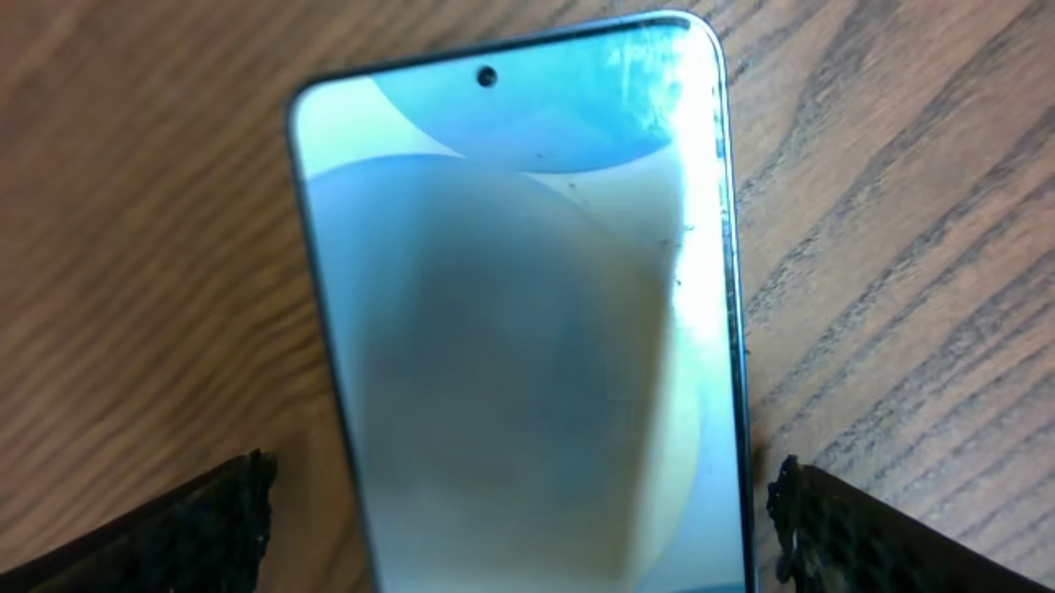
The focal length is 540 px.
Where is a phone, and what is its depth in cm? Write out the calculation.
Pixel: (515, 519)
Endpoints: (326, 330), (740, 298)
Apparent size = √((740 - 326)² + (330 - 298)²) = 415 px
Actual size ≈ 7.5 cm
Depth = focal length · actual size / apparent size = 540 · 7.5 / 415 = 9.8 cm
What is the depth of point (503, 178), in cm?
9.1
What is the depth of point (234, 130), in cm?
10.4
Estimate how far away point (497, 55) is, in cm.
8.8
